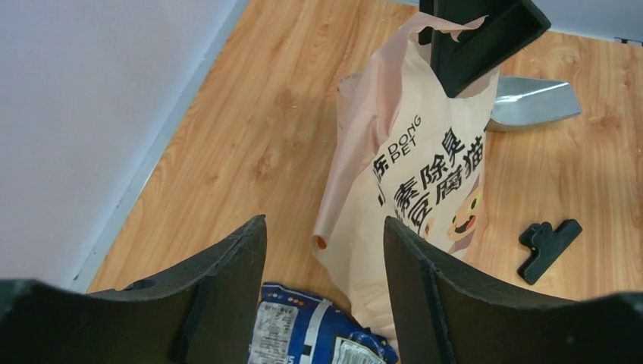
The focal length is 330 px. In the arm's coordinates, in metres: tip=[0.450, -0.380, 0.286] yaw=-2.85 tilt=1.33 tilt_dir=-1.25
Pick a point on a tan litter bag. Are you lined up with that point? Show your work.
Tan litter bag: pixel (407, 167)
Spot straight below the gripper: (326, 230)
Gap right in the picture ~ 0.046 m
Gap up in the picture ~ 0.049 m
Picture right, in the arm's axes = (cos(yaw), sin(yaw)) = (cos(-2.85), sin(-2.85)) = (-0.958, -0.287)
Picture up, in the arm's axes = (-sin(yaw), cos(yaw)) = (0.287, -0.958)
Move = gap right * picture right + gap up * picture up = 0.046 * (-0.958, -0.287) + 0.049 * (0.287, -0.958) = (-0.030, -0.060) m
Target = tip + move = (0.450, -0.380) + (-0.030, -0.060) = (0.420, -0.440) m
Length of the move = sqrt((-0.030)**2 + (-0.060)**2) = 0.067 m
Lined up (within 0.02 m)? 0.067 >= 0.02, so no
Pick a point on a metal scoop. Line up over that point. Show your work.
Metal scoop: pixel (537, 101)
Spot straight below the gripper: (326, 230)
Gap right in the picture ~ 0.263 m
Gap up in the picture ~ 0.246 m
Picture right, in the arm's axes = (cos(yaw), sin(yaw)) = (cos(-2.85), sin(-2.85)) = (-0.958, -0.287)
Picture up, in the arm's axes = (-sin(yaw), cos(yaw)) = (0.287, -0.958)
Move = gap right * picture right + gap up * picture up = 0.263 * (-0.958, -0.287) + 0.246 * (0.287, -0.958) = (-0.181, -0.311) m
Target = tip + move = (0.450, -0.380) + (-0.181, -0.311) = (0.269, -0.691) m
Length of the move = sqrt((-0.181)**2 + (-0.311)**2) = 0.360 m
Lined up before moving (within 0.02 m)? 0.360 >= 0.02, so no
